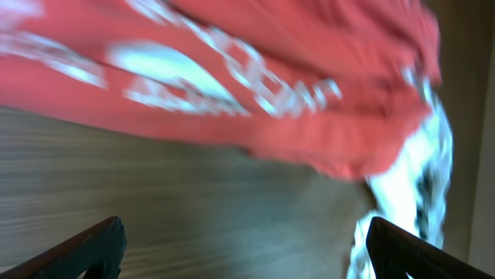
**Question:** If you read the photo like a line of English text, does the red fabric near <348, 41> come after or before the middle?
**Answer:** after

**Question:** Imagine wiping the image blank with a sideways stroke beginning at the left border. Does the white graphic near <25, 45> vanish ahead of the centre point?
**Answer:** yes

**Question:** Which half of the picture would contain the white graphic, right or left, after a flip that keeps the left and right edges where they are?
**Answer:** left

